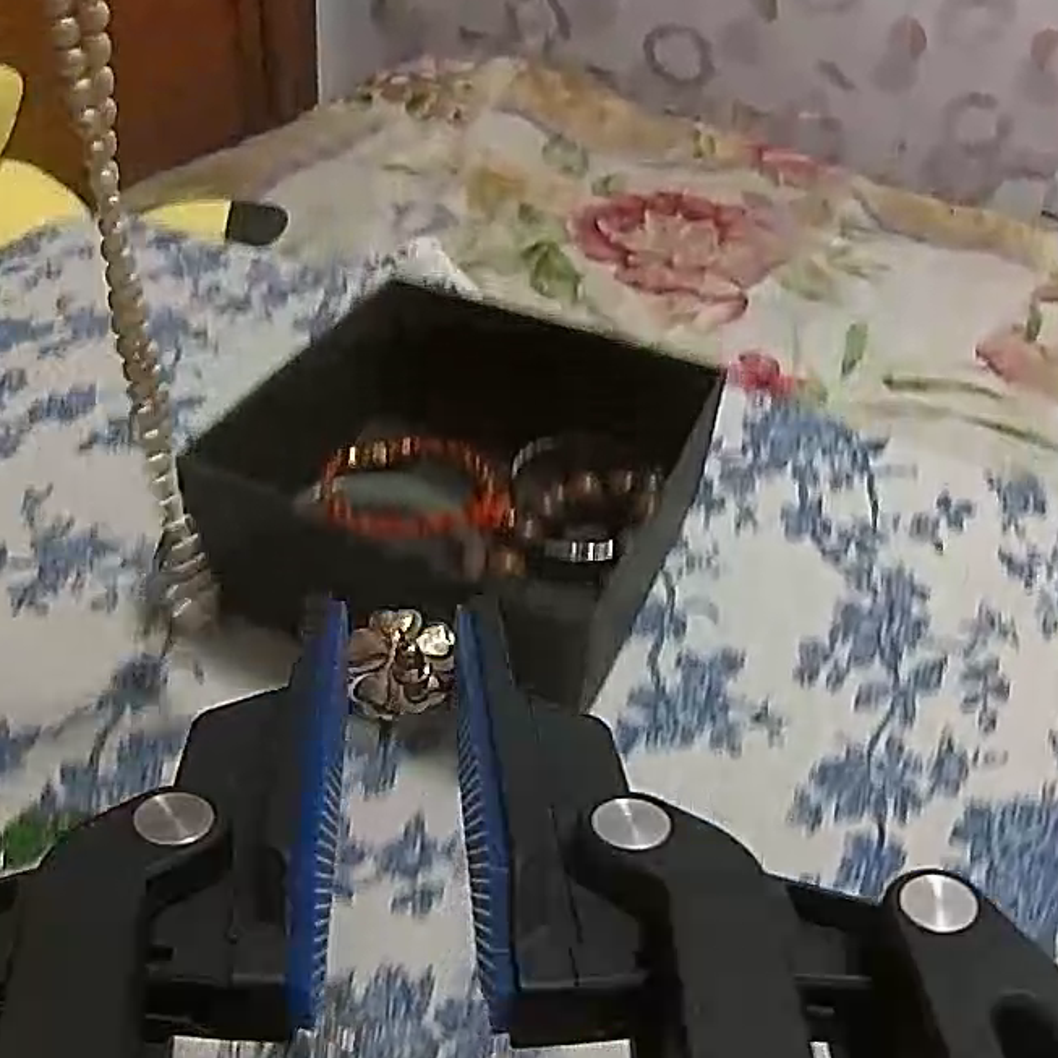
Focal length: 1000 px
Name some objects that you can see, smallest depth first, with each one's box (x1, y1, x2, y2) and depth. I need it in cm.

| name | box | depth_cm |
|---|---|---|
| dark brown bracelet | [512, 439, 664, 565] | 32.6 |
| black open box | [180, 282, 721, 706] | 36.2 |

